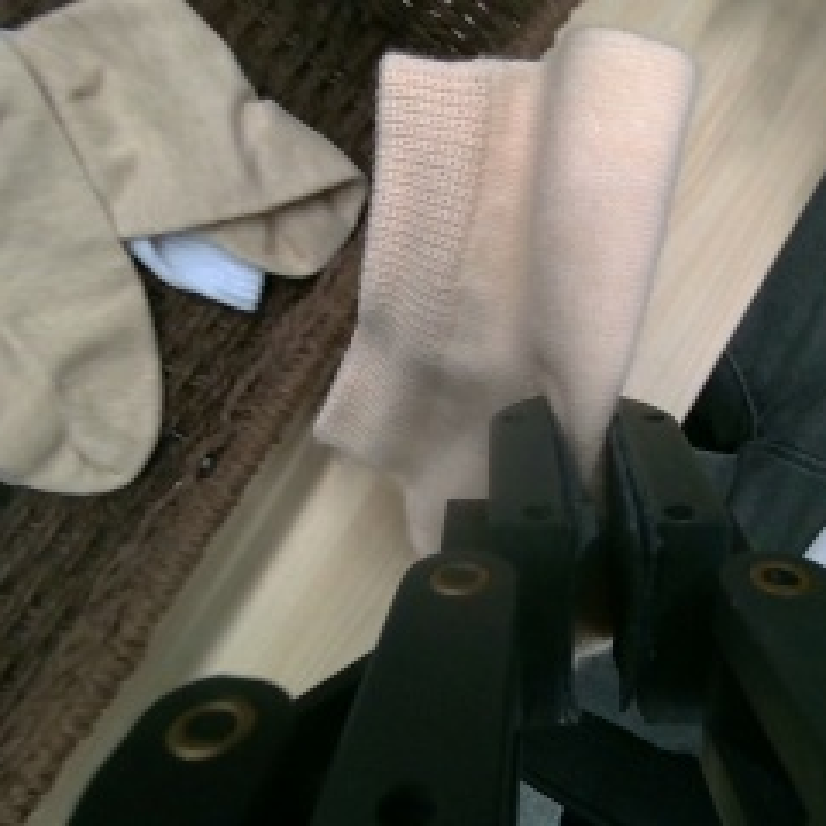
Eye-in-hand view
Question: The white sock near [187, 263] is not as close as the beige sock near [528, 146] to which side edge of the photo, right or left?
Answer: right

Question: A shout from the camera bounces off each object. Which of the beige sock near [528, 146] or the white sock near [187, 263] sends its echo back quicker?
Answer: the beige sock

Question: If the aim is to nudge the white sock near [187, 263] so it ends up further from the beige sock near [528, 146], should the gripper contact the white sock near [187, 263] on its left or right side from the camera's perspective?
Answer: right

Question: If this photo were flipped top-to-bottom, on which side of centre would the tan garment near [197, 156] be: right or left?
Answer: left

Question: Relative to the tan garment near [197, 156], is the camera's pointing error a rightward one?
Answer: yes

